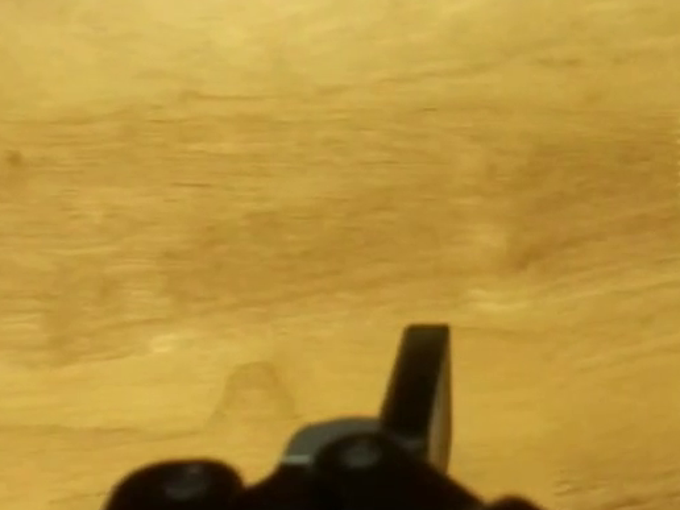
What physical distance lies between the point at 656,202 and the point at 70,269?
0.177m

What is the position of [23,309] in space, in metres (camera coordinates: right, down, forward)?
(-0.092, 0.016, 0.312)

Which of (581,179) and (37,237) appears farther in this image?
(37,237)

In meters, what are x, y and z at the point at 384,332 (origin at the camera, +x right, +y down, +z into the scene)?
(0.014, 0.023, 0.292)

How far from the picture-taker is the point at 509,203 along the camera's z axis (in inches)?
11.32

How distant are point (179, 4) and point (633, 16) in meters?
0.139

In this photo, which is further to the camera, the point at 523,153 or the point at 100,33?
the point at 100,33

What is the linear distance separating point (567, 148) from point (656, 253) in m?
0.042

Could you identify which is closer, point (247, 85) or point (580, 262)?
point (580, 262)

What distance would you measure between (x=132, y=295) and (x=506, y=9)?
0.142 meters

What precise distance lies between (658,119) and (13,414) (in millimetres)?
210

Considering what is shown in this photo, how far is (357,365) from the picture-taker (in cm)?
29.2

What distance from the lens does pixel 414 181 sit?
292mm

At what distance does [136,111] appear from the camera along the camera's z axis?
31.0 centimetres

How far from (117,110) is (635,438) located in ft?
0.607

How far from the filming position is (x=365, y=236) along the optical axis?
0.293 metres

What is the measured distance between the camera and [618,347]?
0.922 feet

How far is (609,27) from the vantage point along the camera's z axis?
0.288 m

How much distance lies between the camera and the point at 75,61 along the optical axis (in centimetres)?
31.3

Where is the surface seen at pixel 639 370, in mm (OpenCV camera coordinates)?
(89, 35, 280)

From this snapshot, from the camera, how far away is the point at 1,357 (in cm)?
31.2
